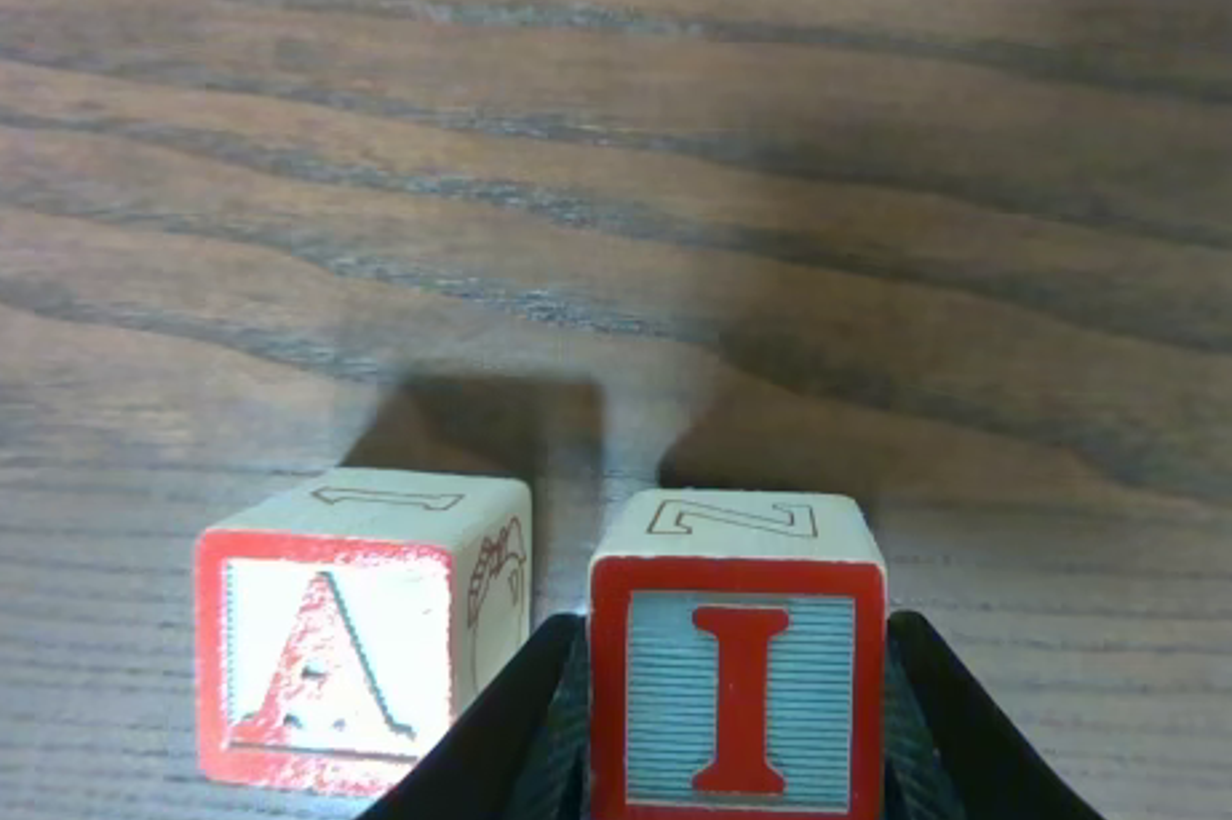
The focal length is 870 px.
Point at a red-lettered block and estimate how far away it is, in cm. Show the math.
Location: (733, 575)
Edge pixels: (591, 662), (883, 662)
Apparent span = 883 - 591 = 292 px
Physical span ≈ 2.8 cm
Distance from the camera = focal length * physical span / apparent span = 870 * 2.8 / 292 = 8.3 cm
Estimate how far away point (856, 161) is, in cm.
11.7
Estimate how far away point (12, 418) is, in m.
0.127
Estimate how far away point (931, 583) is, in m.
0.121
